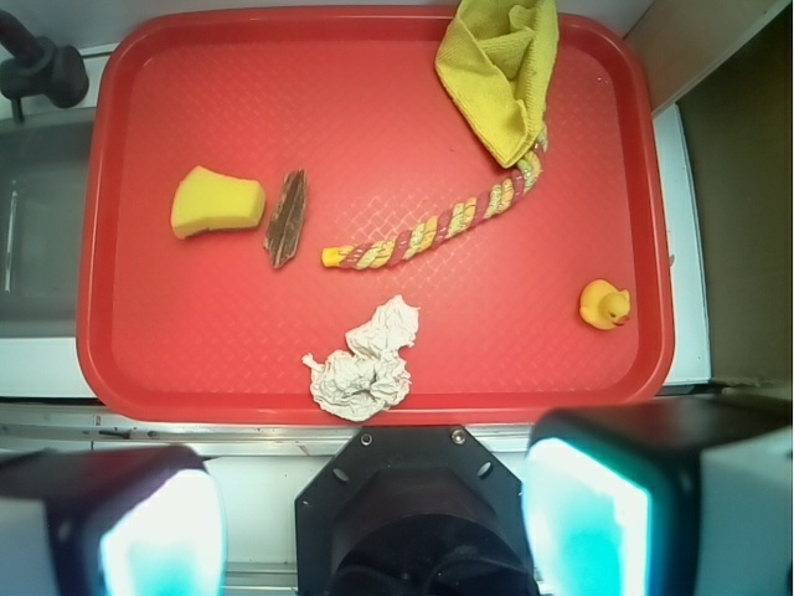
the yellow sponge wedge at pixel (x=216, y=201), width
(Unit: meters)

0.039 meters

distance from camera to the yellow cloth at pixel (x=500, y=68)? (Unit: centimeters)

29.9 centimeters

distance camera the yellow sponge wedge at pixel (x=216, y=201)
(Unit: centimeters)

27.5 centimeters

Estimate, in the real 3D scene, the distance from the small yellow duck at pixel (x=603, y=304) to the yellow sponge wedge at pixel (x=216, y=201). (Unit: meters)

0.274 meters

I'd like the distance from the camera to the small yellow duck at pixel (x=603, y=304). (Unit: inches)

10.9 inches

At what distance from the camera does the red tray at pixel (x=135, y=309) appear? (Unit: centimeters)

28.8 centimeters

